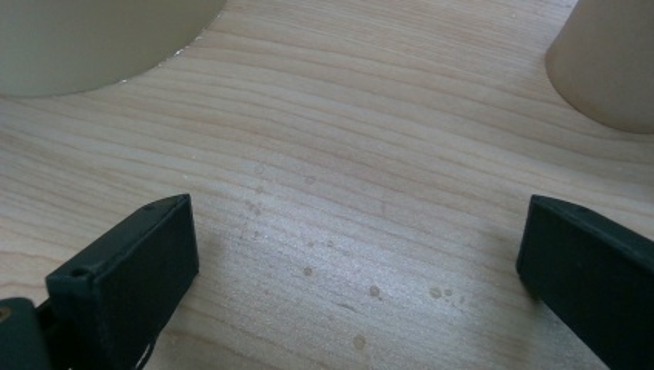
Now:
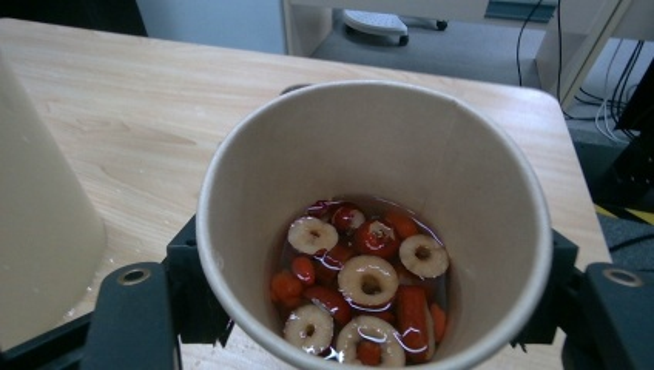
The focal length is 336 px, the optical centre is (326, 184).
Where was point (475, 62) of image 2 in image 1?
out of view
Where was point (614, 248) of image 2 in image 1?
out of view
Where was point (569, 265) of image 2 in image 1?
on the gripper
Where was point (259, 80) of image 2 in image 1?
out of view
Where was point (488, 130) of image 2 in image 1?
out of view
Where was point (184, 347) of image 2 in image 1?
[374, 56]
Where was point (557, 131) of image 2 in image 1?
out of view
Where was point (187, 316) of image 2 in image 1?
on the gripper
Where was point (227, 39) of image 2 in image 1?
out of view
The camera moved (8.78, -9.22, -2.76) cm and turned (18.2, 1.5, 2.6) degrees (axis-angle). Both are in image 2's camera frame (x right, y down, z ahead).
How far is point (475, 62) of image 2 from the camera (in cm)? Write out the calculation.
Same point in image 1: out of view, so can't triangulate
Estimated depth ~ 164.4 cm
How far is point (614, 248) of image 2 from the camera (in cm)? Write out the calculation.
Same point in image 1: out of view, so can't triangulate
Estimated depth ~ 90.3 cm
